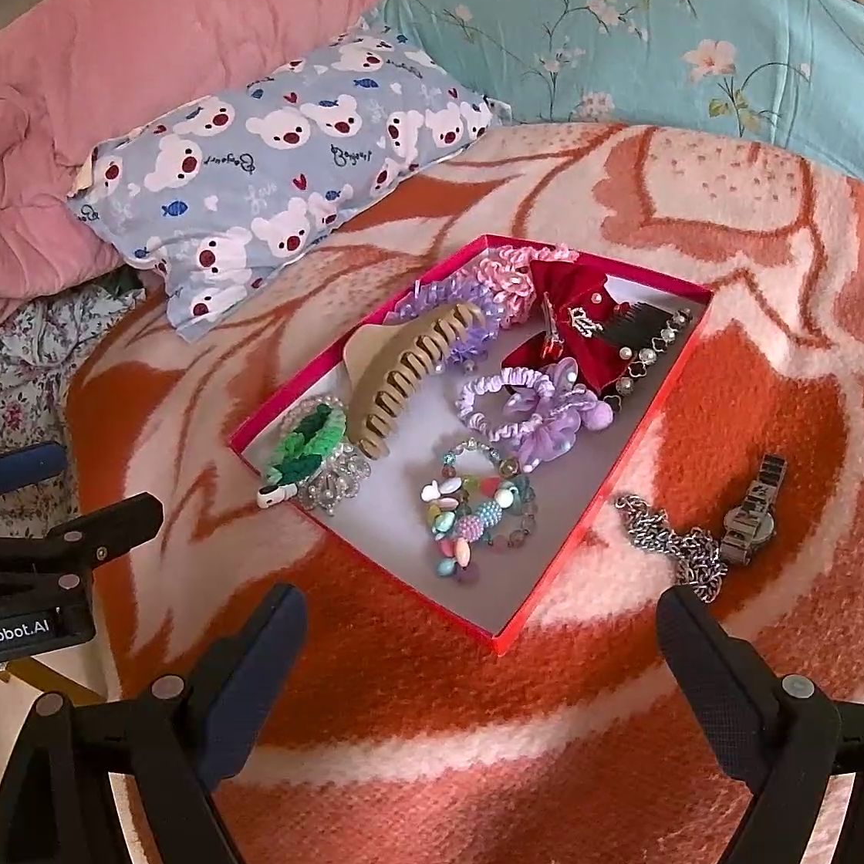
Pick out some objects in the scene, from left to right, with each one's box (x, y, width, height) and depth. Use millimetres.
1. blue bear print pillow: [69, 24, 423, 317], 400 mm
2. red shallow box: [230, 235, 482, 420], 251 mm
3. colorful beaded bracelet: [258, 399, 88, 109], 254 mm
4. green hair tie: [303, 409, 43, 49], 259 mm
5. beige hair claw clip: [343, 302, 142, 158], 286 mm
6. purple hair scrunchie: [383, 271, 122, 95], 317 mm
7. colorful beaded bracelet: [420, 439, 117, 144], 241 mm
8. pink hair scrunchie: [474, 244, 105, 85], 344 mm
9. dark red hair bow: [503, 261, 125, 134], 300 mm
10. purple hair scrunchie: [504, 357, 109, 114], 248 mm
11. silver metal chain: [613, 494, 114, 109], 224 mm

